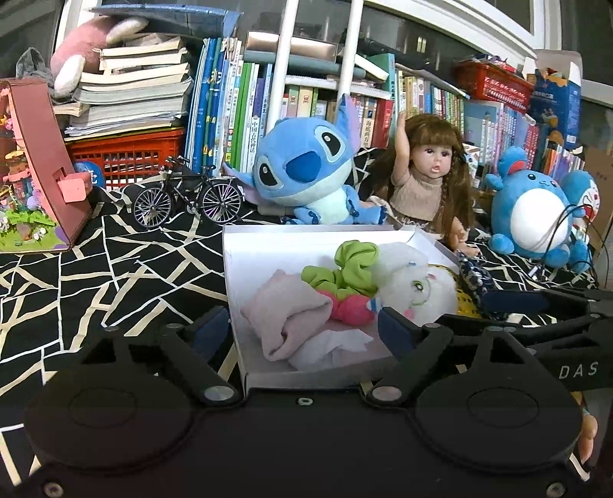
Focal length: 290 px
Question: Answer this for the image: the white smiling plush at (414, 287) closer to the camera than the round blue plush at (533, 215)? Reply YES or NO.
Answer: YES

